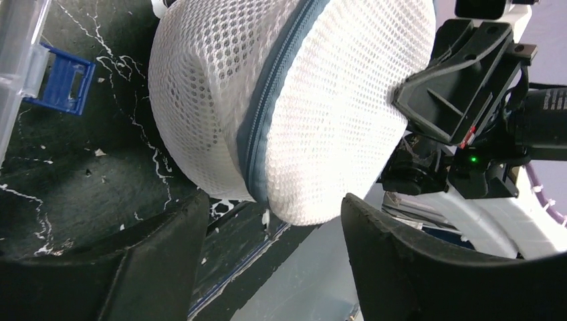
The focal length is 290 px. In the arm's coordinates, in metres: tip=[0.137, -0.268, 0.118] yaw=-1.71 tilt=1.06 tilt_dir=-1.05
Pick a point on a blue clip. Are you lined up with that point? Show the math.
Blue clip: pixel (71, 67)
Where the gripper would land if it went straight down: (233, 185)
Gap right in the image: about -0.051 m
Gap up in the image: about 0.064 m
Image right, in the arm's axes = (cos(yaw), sin(yaw)) = (cos(-1.71), sin(-1.71)) = (-0.139, -0.990)
Image up, in the arm's axes = (-sin(yaw), cos(yaw)) = (0.990, -0.139)
Move = gap right * image right + gap up * image up = -0.051 * (-0.139, -0.990) + 0.064 * (0.990, -0.139) = (0.070, 0.042) m
Target = tip + move = (0.137, -0.268) + (0.070, 0.042) = (0.207, -0.226) m
Length of the move = sqrt(0.070^2 + 0.042^2) = 0.082 m
Lined up (within 0.02 m)? 0.082 >= 0.02, so no
